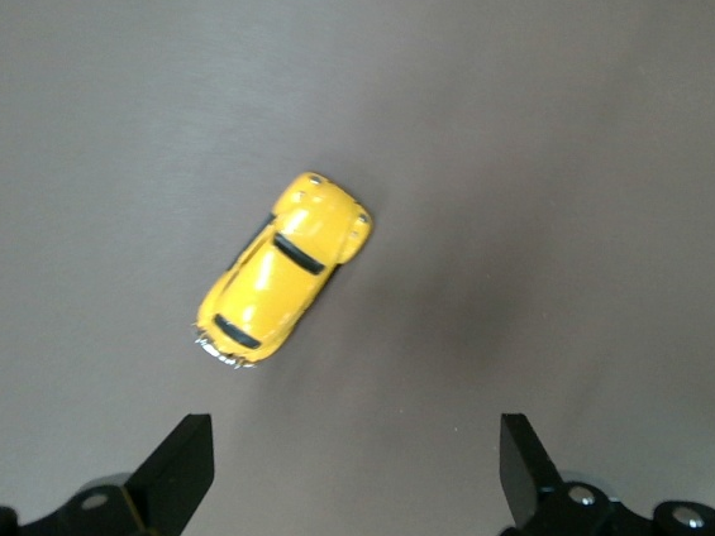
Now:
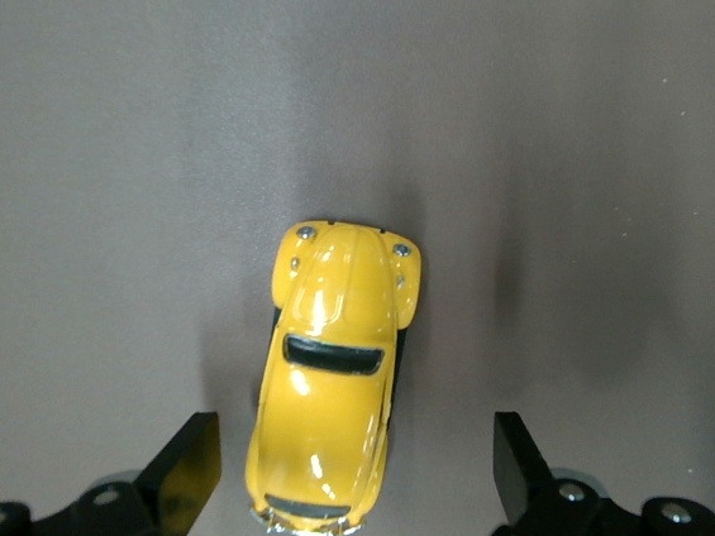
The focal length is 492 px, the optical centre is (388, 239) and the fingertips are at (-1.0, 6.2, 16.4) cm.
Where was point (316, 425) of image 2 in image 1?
[265, 289]
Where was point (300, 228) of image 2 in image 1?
[312, 175]
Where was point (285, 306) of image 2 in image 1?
[282, 215]
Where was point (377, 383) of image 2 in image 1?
[313, 283]
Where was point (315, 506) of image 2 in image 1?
[239, 331]
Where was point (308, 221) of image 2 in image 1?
[317, 174]
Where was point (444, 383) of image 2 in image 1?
[345, 309]
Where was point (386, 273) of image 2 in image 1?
[348, 227]
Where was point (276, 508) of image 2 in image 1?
[214, 325]
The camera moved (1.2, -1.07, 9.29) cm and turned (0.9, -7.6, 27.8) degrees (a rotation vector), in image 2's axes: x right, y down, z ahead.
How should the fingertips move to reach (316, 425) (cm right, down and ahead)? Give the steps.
In image 1: (265, 289)
Lens distortion: small
With the camera's turn undone = (265, 289) rotated by (-0.9, 7.6, -27.8) degrees = (368, 331)
Disparity in y = 331 - 425 = -94 px
Pixels from centre = 331 - 239 = 92 px
Depth = (focal length · move down - pixels from centre · move ahead) / disparity = (492 · (-1.07) - 92 · 9.29) / (-94) = (-526.44 - 854.68) / (-94) = -1381.12 / (-94) = 14.7 cm
Right of the camera = (x - centre x) · depth / focal length = (316 - 388) · 14.7 / 492 = -2.2 cm
Down from the camera = (y - centre y) · depth / focal length = (425 - 239) · 14.7 / 492 = 5.6 cm
Offset = (right, down, depth) - fingertips = (-2.2, 5.6, 14.7) - (-1.0, 6.2, 16.4) = (-1.2, -0.6, -1.7) cm
Would the fingertips close on that exact spot? yes
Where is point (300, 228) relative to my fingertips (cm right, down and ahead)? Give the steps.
In image 1: (312, 175)
Lens distortion: small
With the camera's turn undone = (312, 175) rotated by (-0.9, 7.6, -27.8) degrees = (357, 210)
Disparity in x = 357 - 300 = 57 px
Pixels from centre = 357 - 388 = -31 px
Depth = (focal length · move right - pixels from centre · move ahead) / disparity = (492 · 1.2 - (-31) · 9.29) / 57 = (590.4 - (-287.99)) / 57 = 878.39 / 57 = 15.4 cm
Right of the camera = (x - centre x) · depth / focal length = (300 - 388) · 15.4 / 492 = -2.8 cm
Down from the camera = (y - centre y) · depth / focal length = (228 - 239) · 15.4 / 492 = -0.3 cm
Offset = (right, down, depth) - fingertips = (-2.8, -0.3, 15.4) - (-1.0, 6.2, 16.4) = (-1.8, -6.5, -1.0) cm
Would the fingertips close on that exact spot? no
